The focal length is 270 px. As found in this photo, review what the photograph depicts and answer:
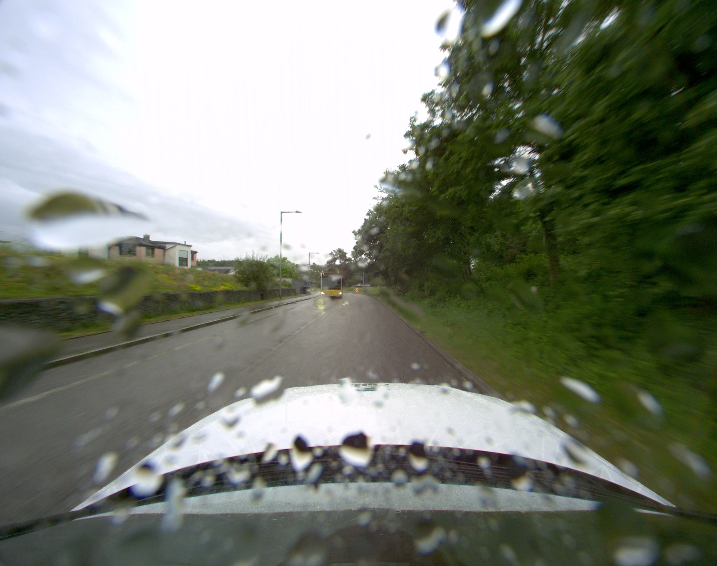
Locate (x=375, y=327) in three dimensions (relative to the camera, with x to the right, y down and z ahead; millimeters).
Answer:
(418, 1563, 9185)

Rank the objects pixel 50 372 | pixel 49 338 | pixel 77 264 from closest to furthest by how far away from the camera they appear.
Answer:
pixel 50 372, pixel 49 338, pixel 77 264

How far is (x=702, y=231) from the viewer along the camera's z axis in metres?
2.85

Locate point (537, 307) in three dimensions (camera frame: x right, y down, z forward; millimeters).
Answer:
(4990, 750, 7709)

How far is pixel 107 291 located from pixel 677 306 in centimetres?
1517

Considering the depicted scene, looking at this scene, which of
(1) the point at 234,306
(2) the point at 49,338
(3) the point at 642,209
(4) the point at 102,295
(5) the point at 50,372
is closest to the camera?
(3) the point at 642,209

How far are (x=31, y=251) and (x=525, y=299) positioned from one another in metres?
16.7

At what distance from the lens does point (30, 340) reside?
629 centimetres

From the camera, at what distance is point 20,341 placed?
618 centimetres

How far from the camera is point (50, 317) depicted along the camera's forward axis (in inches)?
277

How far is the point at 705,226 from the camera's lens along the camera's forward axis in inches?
112

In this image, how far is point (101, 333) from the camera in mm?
7681

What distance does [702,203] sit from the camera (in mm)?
2369

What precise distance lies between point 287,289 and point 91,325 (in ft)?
75.9

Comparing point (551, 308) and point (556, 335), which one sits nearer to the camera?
point (556, 335)

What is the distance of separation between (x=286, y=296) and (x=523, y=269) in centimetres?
2330

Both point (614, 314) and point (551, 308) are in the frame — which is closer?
point (614, 314)

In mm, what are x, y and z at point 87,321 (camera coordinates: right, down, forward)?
(-8211, 1177, 7993)

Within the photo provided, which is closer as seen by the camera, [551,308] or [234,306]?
[551,308]

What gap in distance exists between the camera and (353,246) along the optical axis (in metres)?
37.8

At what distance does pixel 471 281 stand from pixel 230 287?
50.7 ft

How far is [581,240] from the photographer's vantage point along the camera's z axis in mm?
3819

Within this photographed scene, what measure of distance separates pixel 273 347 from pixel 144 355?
2.65 metres
